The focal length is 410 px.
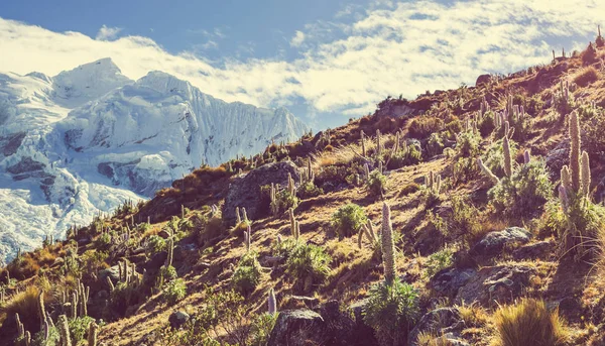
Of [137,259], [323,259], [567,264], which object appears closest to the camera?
[567,264]

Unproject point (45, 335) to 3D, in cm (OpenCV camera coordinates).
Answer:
(-805, 509, 1278)

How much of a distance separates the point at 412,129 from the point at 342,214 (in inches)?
625

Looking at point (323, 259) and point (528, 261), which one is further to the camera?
point (323, 259)

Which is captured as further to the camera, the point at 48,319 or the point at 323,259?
the point at 48,319

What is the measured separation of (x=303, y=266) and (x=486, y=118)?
1449 cm

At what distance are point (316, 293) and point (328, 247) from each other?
274cm

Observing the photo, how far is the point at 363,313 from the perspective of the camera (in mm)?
6867

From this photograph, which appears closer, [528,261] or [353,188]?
[528,261]

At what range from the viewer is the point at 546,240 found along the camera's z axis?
7250mm

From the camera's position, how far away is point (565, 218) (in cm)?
670

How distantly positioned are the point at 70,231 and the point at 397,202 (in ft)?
97.2

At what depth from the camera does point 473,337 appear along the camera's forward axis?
18.4ft

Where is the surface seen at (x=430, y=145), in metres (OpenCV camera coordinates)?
(6.86, -1.46, 21.92)

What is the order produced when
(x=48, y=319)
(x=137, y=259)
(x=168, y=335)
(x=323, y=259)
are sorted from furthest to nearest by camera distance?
(x=137, y=259), (x=48, y=319), (x=323, y=259), (x=168, y=335)

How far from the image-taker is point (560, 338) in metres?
4.91

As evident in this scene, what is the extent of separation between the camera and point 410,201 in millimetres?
14148

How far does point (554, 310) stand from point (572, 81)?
22.6 m

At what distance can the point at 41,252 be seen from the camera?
28.1 m

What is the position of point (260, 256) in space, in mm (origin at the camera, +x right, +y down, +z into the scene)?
(-1450, 2899, 14117)

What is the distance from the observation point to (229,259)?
15125mm

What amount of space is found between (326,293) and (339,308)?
1976mm

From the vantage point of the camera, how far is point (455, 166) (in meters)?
14.5
